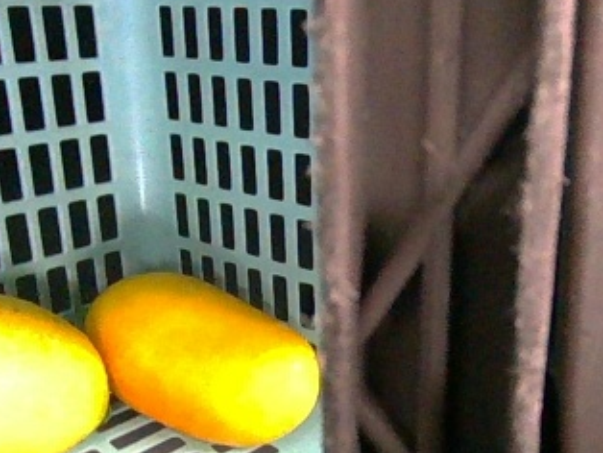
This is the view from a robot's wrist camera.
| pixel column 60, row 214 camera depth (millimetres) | 344 |
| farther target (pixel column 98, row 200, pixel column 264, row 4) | pixel column 98, row 200 |
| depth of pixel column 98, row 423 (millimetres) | 316 |
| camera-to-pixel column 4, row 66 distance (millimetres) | 320 |
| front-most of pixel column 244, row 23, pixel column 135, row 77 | pixel column 244, row 23 |
